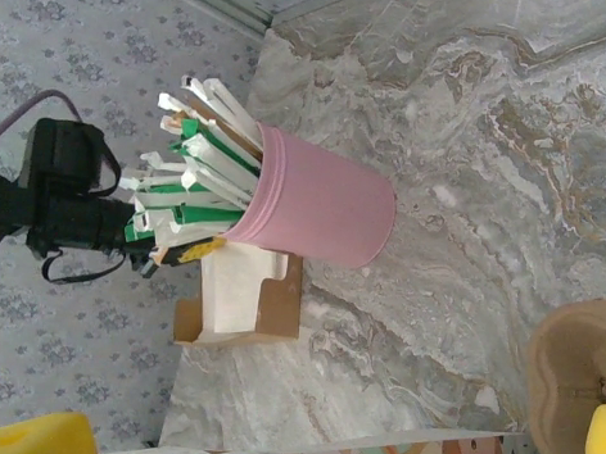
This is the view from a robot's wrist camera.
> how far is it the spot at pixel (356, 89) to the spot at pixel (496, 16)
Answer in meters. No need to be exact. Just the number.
0.18
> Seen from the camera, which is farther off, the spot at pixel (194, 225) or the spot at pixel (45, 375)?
spot at pixel (45, 375)
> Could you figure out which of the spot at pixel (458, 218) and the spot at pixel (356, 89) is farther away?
spot at pixel (356, 89)
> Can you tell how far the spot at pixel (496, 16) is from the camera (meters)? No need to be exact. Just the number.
0.45
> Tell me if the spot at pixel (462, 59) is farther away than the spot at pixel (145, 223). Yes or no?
Yes
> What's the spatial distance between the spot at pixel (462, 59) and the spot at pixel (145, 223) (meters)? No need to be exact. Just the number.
0.32
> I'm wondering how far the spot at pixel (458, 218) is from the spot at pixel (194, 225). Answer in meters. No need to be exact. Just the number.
0.22
